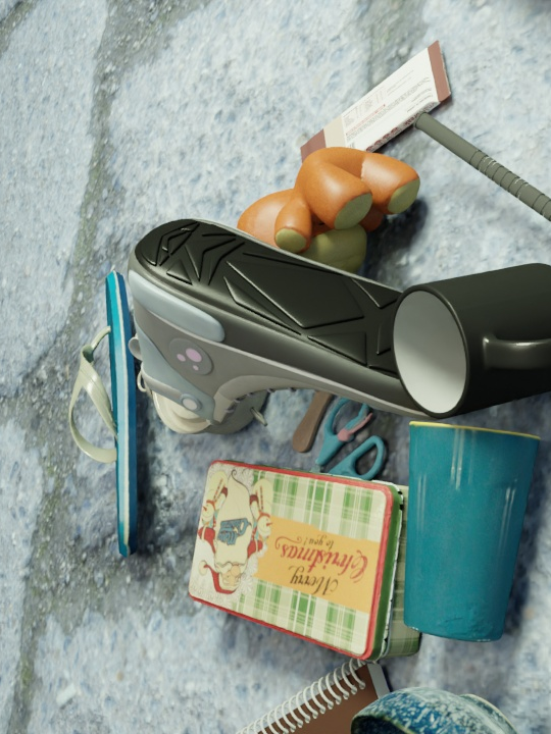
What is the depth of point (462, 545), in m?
0.52
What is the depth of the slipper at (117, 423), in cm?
89.4
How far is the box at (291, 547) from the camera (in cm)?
67.0
